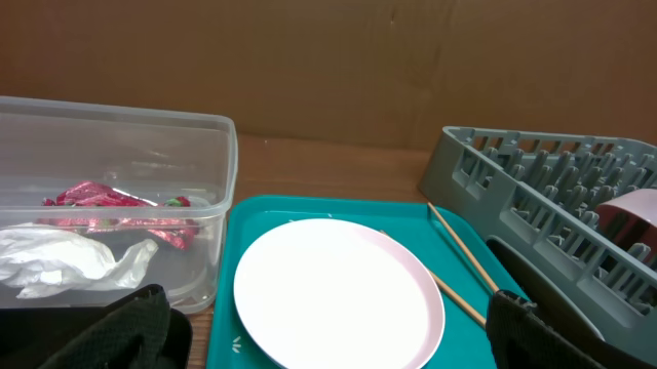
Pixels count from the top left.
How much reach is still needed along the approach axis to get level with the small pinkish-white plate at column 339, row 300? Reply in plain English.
The gripper's remaining advance to be level with the small pinkish-white plate is 15.4 cm.
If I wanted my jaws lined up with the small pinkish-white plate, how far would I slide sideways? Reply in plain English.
For the fingers to line up with the small pinkish-white plate, the hand should shift 0.9 cm to the right.
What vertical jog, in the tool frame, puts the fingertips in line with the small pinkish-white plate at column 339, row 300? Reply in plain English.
For the arm to point straight at the small pinkish-white plate at column 339, row 300, its up/down shift in the gripper's own frame is 15.5 cm down.
